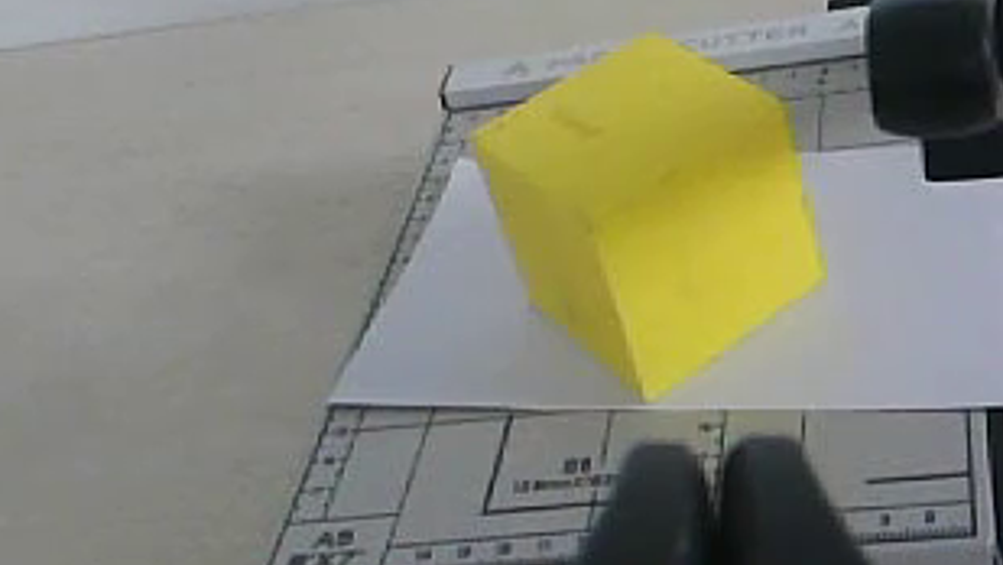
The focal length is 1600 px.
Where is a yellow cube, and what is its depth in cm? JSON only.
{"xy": [647, 180], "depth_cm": 38.9}
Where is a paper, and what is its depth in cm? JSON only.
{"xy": [952, 300], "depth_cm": 42.0}
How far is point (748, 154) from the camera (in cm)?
40.2
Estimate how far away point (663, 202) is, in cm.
39.0
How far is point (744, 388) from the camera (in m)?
0.410
